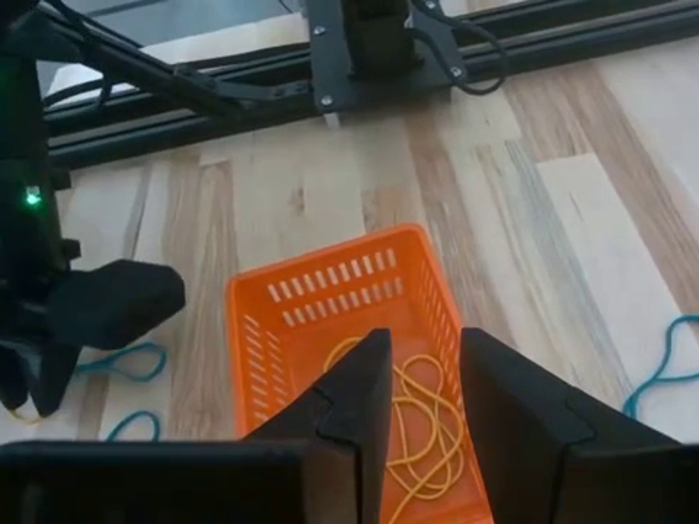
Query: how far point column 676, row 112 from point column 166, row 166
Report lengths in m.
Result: approx. 0.418 m
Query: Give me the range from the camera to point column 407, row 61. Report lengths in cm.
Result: approx. 38.8 cm
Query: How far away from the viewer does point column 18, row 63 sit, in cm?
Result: approx. 24.6 cm
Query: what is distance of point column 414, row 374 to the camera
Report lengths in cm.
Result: approx. 26.7 cm
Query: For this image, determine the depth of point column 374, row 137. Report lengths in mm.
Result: approx. 390 mm
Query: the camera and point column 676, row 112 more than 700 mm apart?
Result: no
